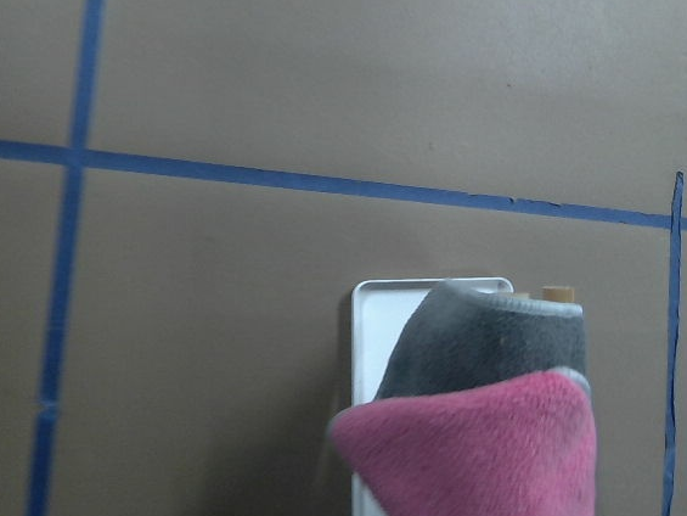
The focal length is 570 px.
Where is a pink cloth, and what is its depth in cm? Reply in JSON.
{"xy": [479, 436], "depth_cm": 21.2}
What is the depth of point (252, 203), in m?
0.34
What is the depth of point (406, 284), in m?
0.36
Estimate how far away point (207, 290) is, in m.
0.33
